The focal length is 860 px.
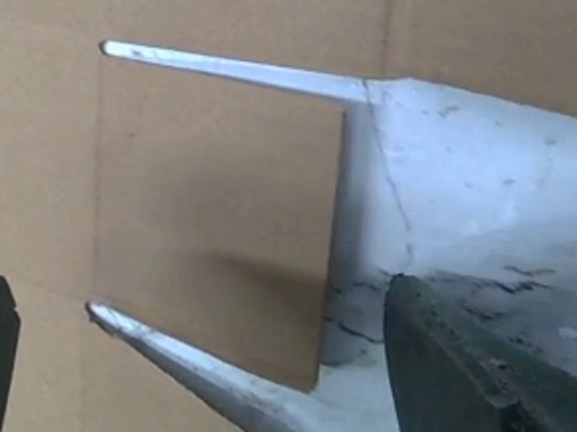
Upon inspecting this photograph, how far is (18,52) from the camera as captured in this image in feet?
0.60

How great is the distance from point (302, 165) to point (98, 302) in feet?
0.21

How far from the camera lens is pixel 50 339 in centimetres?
20.2

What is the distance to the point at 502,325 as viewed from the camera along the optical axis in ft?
0.48

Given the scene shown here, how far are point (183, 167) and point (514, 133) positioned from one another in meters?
0.07

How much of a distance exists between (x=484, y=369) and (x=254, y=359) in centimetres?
8.1

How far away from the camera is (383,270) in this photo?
15.6 cm

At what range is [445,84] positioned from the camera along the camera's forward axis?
141 mm

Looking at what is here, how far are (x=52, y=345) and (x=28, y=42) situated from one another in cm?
7.1

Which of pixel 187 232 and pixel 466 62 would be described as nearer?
pixel 466 62

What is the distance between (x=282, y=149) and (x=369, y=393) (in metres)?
0.05

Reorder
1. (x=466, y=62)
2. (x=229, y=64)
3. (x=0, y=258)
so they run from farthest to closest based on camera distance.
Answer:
(x=0, y=258), (x=229, y=64), (x=466, y=62)

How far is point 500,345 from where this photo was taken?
0.11 metres

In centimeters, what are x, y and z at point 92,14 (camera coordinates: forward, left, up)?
(17.2, 4.0, 4.1)

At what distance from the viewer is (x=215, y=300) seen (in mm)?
175

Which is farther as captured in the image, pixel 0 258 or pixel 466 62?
pixel 0 258

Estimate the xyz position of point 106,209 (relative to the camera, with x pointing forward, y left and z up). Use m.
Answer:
(0.183, 0.039, 0.002)

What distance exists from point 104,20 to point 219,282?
58mm

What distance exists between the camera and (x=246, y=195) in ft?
0.54

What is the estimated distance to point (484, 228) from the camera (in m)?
0.14

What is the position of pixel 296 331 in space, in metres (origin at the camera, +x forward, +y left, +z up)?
(0.168, -0.001, -0.022)

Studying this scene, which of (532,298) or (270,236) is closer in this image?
(532,298)

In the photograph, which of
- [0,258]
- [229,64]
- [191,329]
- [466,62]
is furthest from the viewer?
[0,258]
